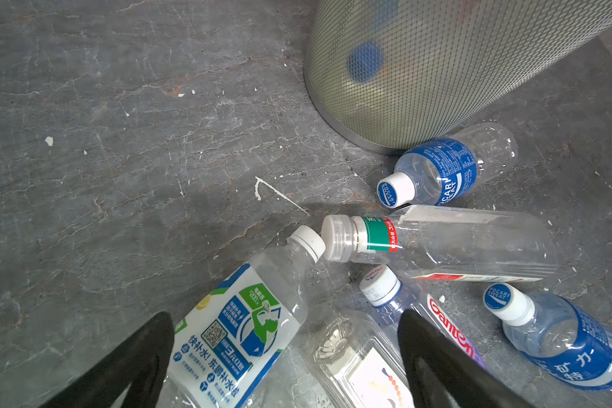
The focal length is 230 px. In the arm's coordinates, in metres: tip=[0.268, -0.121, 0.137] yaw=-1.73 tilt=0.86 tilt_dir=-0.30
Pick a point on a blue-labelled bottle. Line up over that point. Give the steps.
Blue-labelled bottle: pixel (439, 169)
Spot straight below the gripper: (268, 316)
Gap right in the image ≈ 0.161 m
Gap up in the image ≈ 0.115 m
Image right, in the arm's axes = (cos(yaw), sin(yaw)) = (cos(-1.73), sin(-1.73)) = (-0.159, -0.987)
Image up, in the arm's axes = (-sin(yaw), cos(yaw)) = (0.987, -0.159)
Move = gap right × image right + gap up × image up = 0.161 × (-0.159, -0.987) + 0.115 × (0.987, -0.159) = (0.088, -0.177) m
Goal = tip + move = (0.268, -0.121) + (0.088, -0.177) = (0.356, -0.298) m
Length of the move = √(0.088² + (-0.177)²) = 0.198 m
Already lined up (within 0.02 m)? 0.198 ≥ 0.02, so no
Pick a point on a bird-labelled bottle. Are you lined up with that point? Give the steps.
Bird-labelled bottle: pixel (233, 336)
Spot straight below the gripper: (268, 316)
Gap right in the image ≈ -0.022 m
Gap up in the image ≈ -0.010 m
Image right, in the arm's axes = (cos(yaw), sin(yaw)) = (cos(-1.73), sin(-1.73)) = (-0.159, -0.987)
Image up, in the arm's axes = (-sin(yaw), cos(yaw)) = (0.987, -0.159)
Move = gap right × image right + gap up × image up = -0.022 × (-0.159, -0.987) + (-0.010) × (0.987, -0.159) = (-0.006, 0.023) m
Goal = tip + move = (0.268, -0.121) + (-0.006, 0.023) = (0.262, -0.098) m
Length of the move = √((-0.006)² + 0.023²) = 0.024 m
Lined up (within 0.02 m)? 0.024 ≥ 0.02, so no
